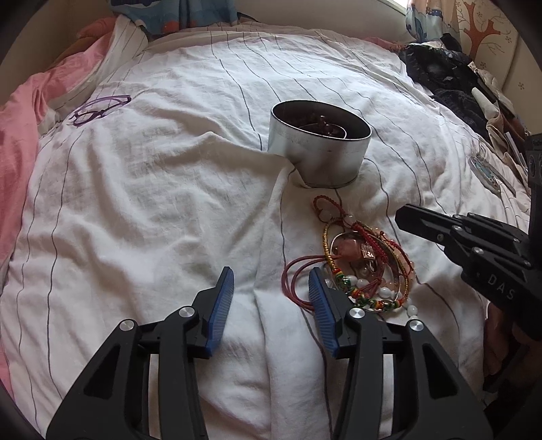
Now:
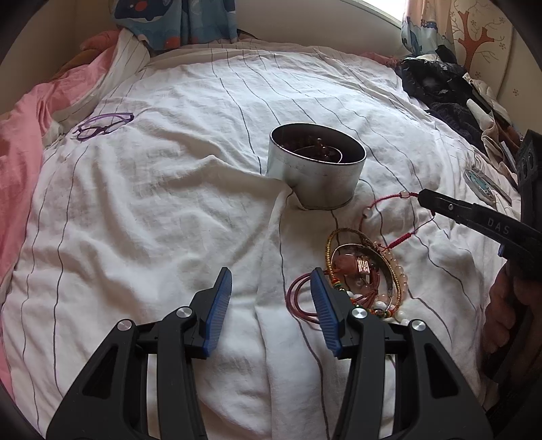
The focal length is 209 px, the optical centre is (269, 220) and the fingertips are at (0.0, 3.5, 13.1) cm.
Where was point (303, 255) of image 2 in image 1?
[305, 235]
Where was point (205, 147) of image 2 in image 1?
[203, 123]
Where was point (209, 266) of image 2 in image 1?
[206, 248]
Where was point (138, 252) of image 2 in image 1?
[132, 233]
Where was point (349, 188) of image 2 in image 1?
[354, 166]
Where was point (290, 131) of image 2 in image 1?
[291, 108]
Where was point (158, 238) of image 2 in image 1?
[153, 217]
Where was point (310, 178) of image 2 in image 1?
[314, 154]
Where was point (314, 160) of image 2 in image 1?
[318, 135]
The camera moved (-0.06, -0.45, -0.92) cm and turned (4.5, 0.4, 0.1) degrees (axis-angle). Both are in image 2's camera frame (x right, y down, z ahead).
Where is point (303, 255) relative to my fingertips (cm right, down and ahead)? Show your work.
Match in image 1: (305, 235)
Lens distortion: small
Corrected for the turn = (305, 235) rotated by (-4.5, -0.4, -0.1) degrees = (304, 252)
Shift in y = 252 − 255 = -3 px, too small to triangulate
Depth by eye ≈ 15.6 cm
Right of the camera = (x − centre x) × depth / focal length = (303 − 269) × 15.6 / 209 = 2.5 cm
Down from the camera = (y − centre y) × depth / focal length = (255 − 220) × 15.6 / 209 = 2.6 cm
From the fingertips = (right, down, depth) − fingertips = (2.5, 2.6, 15.6) − (0.0, 3.5, 13.1) = (2.5, -0.9, 2.5) cm
Is that point where the fingertips would close? no
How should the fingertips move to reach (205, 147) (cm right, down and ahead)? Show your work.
Match in image 1: (203, 123)
Lens distortion: too large to triangulate
Depth by eye ≈ 19.7 cm
Right of the camera ≈ -6.5 cm
Down from the camera ≈ -7.5 cm
From the fingertips = (right, down, depth) − fingertips = (-6.5, -7.5, 19.7) − (0.0, 3.5, 13.1) = (-6.5, -11.0, 6.6) cm
Is that point where the fingertips would close? no
